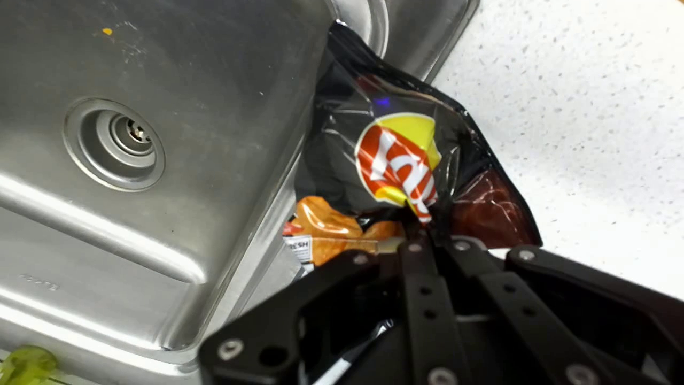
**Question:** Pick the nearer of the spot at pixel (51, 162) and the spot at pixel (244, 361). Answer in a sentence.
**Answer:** Of the spot at pixel (51, 162) and the spot at pixel (244, 361), nearest the camera position is the spot at pixel (244, 361).

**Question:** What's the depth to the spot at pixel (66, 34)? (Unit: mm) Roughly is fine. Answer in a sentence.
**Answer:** Along the camera's viewing axis, the spot at pixel (66, 34) is 373 mm out.

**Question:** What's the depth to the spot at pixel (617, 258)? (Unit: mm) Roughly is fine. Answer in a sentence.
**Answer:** The depth of the spot at pixel (617, 258) is 289 mm.

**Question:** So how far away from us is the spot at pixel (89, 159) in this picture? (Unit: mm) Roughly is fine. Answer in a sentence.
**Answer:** From the lens, the spot at pixel (89, 159) is about 461 mm away.

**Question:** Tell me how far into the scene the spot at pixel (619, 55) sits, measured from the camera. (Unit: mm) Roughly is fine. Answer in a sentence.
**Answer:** The spot at pixel (619, 55) sits 214 mm from the camera.

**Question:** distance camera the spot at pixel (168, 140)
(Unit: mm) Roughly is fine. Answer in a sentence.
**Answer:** The range from the camera to the spot at pixel (168, 140) is 429 mm.

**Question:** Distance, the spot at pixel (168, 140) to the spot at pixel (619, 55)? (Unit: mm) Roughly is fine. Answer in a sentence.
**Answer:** The estimated distance from the spot at pixel (619, 55) to the spot at pixel (168, 140) is 407 mm.

